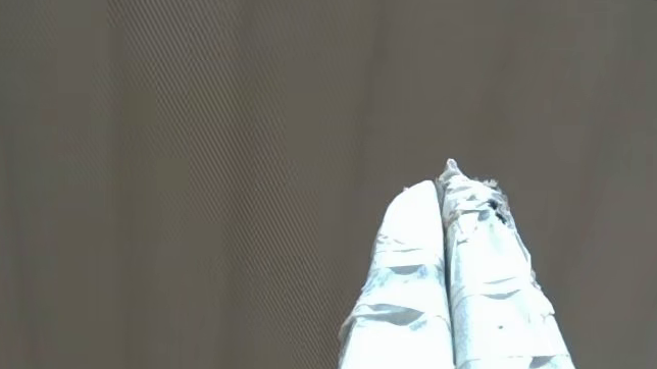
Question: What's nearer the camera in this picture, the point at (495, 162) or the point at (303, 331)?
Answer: point at (495, 162)

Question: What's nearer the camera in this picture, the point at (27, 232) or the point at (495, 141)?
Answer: point at (495, 141)

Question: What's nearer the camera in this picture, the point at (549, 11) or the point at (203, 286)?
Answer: point at (549, 11)

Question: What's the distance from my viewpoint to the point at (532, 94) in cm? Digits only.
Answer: 30.4

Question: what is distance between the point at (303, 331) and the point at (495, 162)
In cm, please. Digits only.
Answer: 15.0

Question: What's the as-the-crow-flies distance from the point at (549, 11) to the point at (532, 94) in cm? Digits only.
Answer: 3.8

